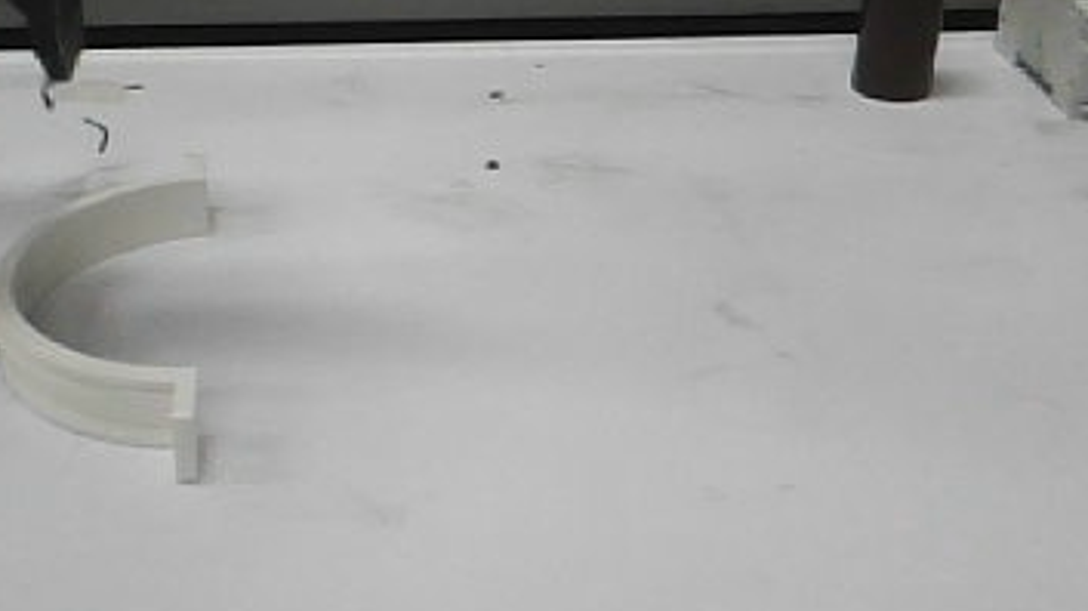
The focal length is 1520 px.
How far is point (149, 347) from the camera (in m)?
0.443
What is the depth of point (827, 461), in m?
0.389
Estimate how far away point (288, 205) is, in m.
0.526
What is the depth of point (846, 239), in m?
0.492
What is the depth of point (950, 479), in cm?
38.0
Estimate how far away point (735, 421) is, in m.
0.405
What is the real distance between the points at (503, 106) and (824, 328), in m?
0.190
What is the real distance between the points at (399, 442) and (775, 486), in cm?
9.6
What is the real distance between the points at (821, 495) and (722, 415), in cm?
3.8
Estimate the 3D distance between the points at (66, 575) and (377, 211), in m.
0.199
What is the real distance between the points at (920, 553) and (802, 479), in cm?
3.6
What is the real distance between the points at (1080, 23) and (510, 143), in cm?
21.7
